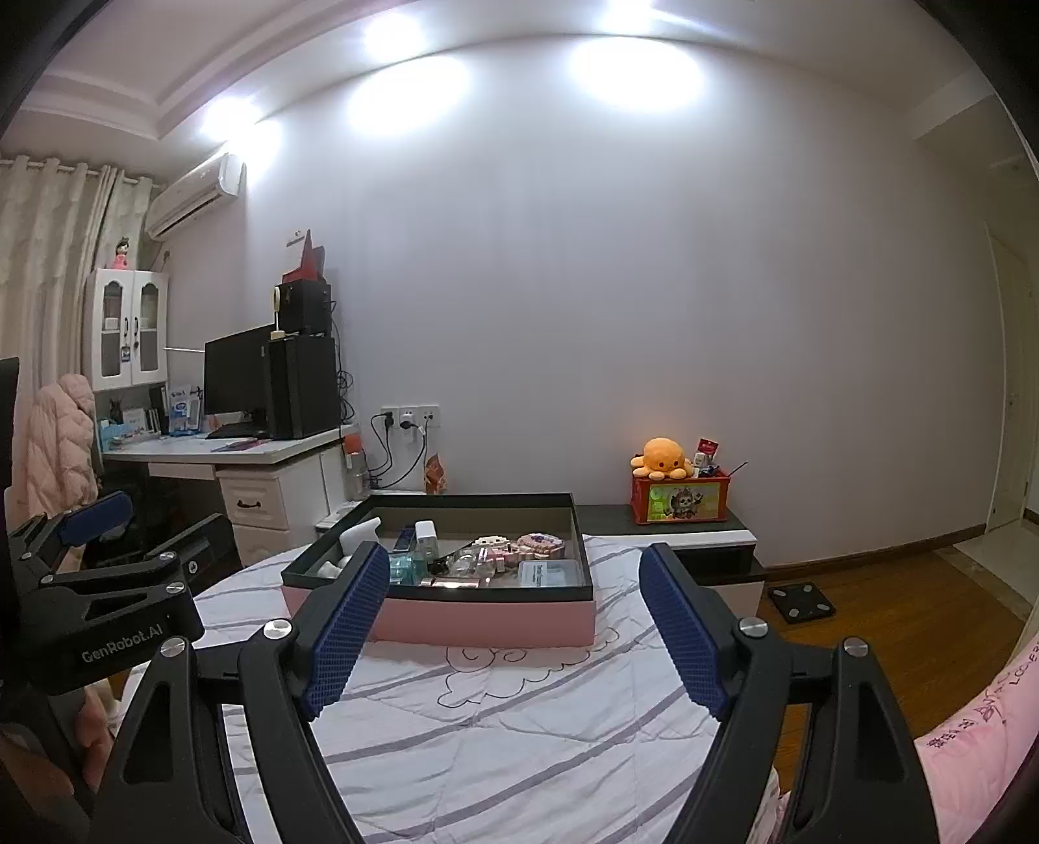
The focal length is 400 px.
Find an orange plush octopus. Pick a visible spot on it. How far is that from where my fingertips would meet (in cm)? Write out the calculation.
Where the fingertips would meet: pixel (515, 555), depth ≈ 12.9 cm
Orange plush octopus: pixel (662, 458), depth ≈ 123.4 cm
Ahead = object depth − fingertip depth = 123.4 − 12.9 = 110.5 cm
Right of the fingertips ≈ 48.4 cm
Down from the fingertips ≈ 0.7 cm
Total distance = √(ahead² + right² + down²) = √(110.5² + 48.4² + 0.7²) = 120.6 cm
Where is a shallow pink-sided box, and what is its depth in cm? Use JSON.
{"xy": [492, 617], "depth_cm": 28.9}
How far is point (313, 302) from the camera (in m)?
1.300
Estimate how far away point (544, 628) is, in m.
0.288
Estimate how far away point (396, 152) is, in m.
1.338
